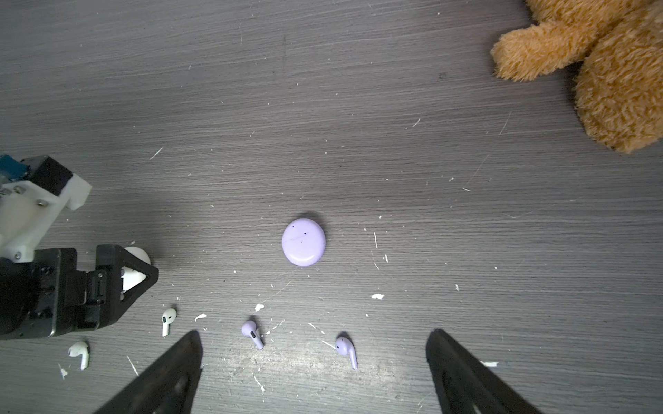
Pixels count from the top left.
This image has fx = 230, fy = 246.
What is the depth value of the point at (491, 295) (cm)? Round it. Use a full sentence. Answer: Looking through the camera, the point at (491, 295) is about 23 centimeters away.
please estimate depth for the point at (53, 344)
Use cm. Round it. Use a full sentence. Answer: The image puts the point at (53, 344) at a depth of 31 centimeters.
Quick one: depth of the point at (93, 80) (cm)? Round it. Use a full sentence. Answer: The point at (93, 80) lies at roughly 36 centimeters from the camera.
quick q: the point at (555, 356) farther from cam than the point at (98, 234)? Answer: No.
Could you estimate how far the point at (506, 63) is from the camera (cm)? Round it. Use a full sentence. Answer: The camera sees the point at (506, 63) at a depth of 24 centimeters.
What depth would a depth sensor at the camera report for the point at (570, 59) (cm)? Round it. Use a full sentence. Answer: The distance from the camera to the point at (570, 59) is 23 centimeters.
